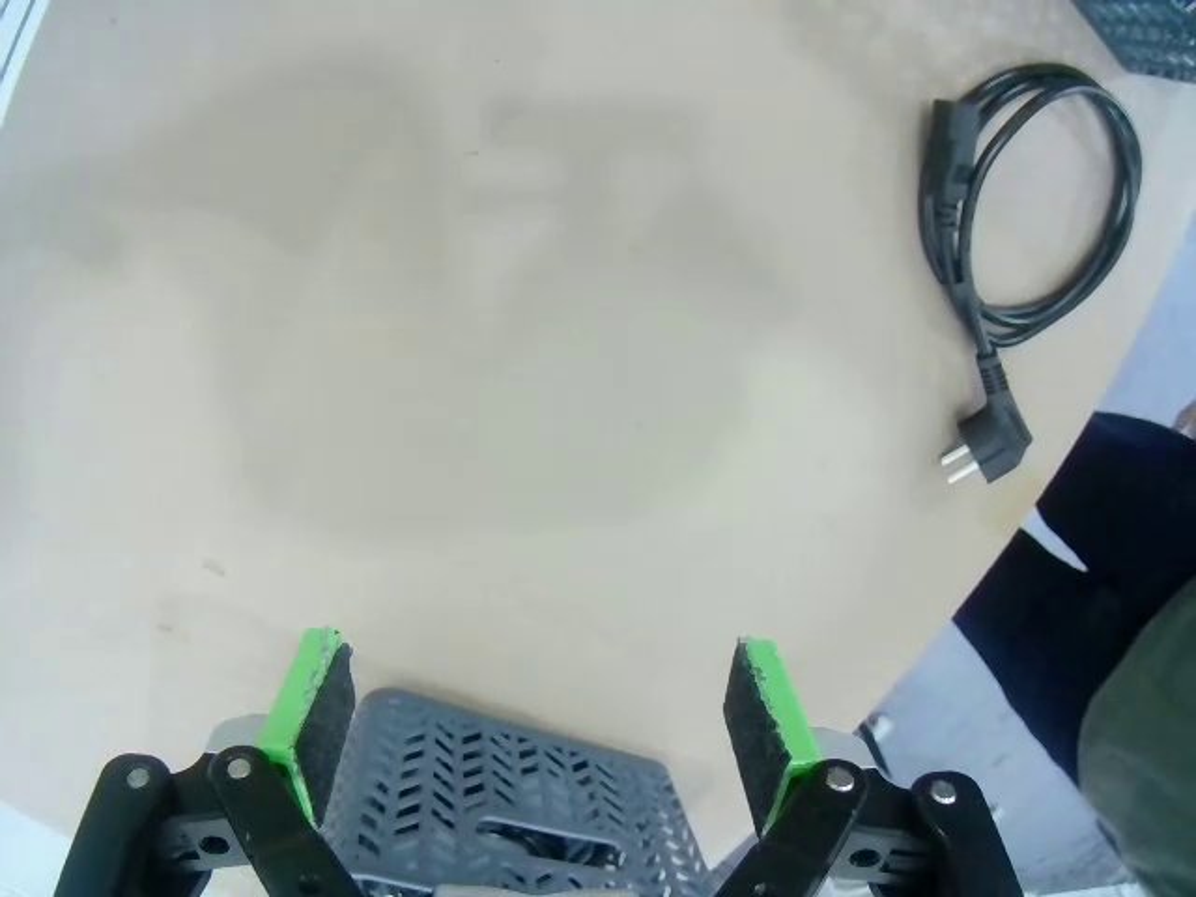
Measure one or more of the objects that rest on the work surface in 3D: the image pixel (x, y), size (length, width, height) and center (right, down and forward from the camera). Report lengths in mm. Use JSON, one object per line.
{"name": "black power cable", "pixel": [965, 137], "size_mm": [197, 165, 34], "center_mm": [233, -96, 279]}

